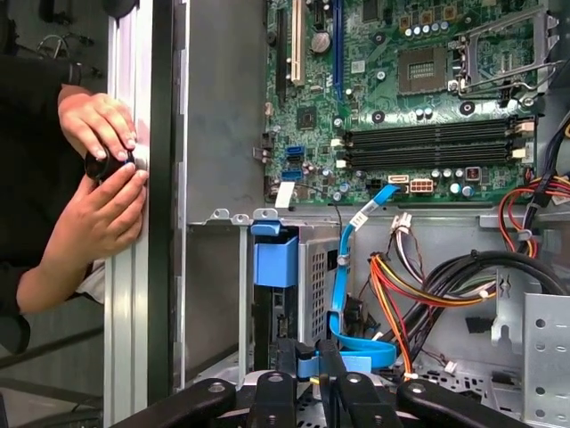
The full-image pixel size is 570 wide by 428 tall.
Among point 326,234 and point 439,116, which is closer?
point 326,234

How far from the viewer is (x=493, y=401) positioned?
245mm

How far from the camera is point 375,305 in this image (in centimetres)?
33.9

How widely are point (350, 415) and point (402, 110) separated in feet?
0.948

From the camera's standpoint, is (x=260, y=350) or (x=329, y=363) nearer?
(x=329, y=363)

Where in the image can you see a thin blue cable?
(338, 294)

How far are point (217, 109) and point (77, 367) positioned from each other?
1.789 meters

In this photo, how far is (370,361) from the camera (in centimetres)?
16.1

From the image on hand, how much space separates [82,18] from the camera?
5.923 ft

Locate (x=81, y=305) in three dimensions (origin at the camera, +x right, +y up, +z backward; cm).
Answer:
(-92.3, -39.3, -158.2)

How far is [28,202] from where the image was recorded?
638 mm

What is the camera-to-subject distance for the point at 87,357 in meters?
1.593

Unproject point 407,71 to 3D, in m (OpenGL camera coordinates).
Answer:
(0.110, 0.132, -0.315)

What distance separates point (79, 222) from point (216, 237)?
0.808 feet

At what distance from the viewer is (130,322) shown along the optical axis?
1.585ft

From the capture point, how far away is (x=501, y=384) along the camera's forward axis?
11.00 inches

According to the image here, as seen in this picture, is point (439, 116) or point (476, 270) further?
point (439, 116)

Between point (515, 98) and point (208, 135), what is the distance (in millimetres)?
252
